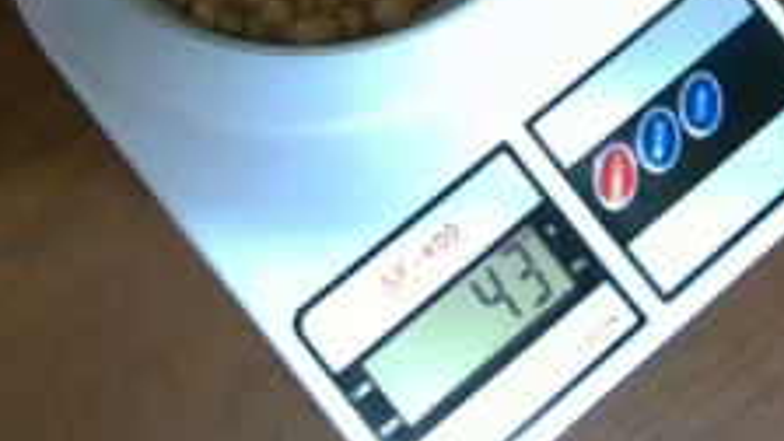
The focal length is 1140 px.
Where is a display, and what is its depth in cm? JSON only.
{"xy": [491, 302], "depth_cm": 27.0}
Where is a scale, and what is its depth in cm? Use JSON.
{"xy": [477, 194], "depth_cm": 27.3}
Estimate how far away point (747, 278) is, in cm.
29.0
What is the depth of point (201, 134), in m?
0.269
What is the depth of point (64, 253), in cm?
28.6
